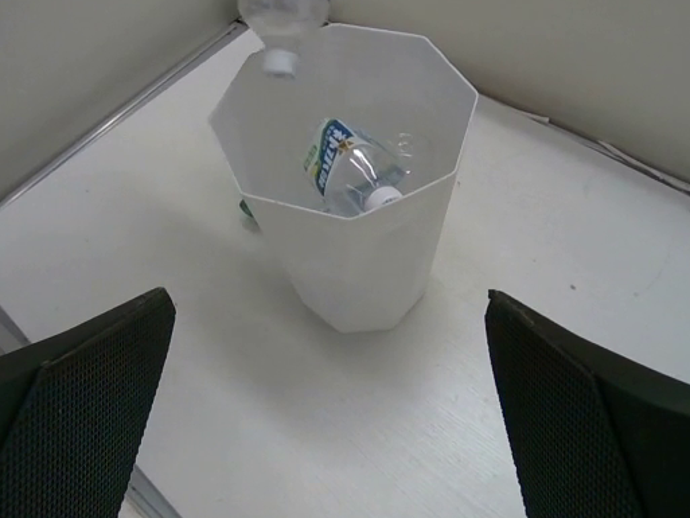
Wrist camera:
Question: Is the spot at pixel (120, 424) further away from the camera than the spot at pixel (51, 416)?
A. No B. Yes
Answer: B

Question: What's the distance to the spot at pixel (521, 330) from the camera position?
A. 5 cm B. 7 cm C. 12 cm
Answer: C

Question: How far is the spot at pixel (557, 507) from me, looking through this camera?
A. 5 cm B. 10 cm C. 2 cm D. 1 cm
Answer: B

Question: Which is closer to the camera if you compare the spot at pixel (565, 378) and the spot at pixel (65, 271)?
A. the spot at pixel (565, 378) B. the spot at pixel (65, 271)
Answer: A

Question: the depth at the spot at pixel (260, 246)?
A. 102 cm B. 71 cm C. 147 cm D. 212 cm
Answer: B

